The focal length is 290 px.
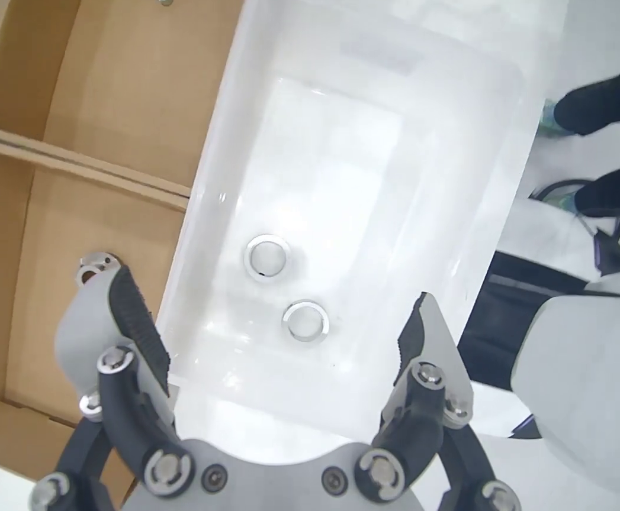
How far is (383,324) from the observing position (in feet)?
1.017

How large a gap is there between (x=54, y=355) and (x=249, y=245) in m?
0.267

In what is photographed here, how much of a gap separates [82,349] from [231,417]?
0.279 m

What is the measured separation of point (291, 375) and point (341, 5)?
311 millimetres

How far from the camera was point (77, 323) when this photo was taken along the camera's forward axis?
0.236ft

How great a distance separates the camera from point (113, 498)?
0.750ft

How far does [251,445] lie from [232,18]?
0.453 m

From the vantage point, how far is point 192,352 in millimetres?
247

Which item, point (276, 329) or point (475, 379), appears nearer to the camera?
point (276, 329)

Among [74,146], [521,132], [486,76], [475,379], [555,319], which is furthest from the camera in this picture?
[475,379]

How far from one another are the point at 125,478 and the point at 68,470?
299 mm

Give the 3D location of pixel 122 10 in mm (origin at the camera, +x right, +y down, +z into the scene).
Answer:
(-188, -251, 269)

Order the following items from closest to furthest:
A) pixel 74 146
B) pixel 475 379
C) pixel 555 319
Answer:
1. pixel 74 146
2. pixel 555 319
3. pixel 475 379

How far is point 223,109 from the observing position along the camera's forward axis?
0.193 meters

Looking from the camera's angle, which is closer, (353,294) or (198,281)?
(198,281)

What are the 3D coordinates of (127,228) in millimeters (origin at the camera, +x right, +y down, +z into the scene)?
(-191, -30, 278)

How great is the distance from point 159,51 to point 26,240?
0.247 metres

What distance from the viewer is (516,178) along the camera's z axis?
31.6cm

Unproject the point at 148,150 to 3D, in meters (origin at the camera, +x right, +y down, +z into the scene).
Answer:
(-0.164, -0.109, 0.278)

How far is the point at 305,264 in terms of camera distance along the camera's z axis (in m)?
0.298

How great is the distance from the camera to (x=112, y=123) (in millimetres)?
273

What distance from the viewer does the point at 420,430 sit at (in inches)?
2.77

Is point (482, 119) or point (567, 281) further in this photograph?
point (567, 281)
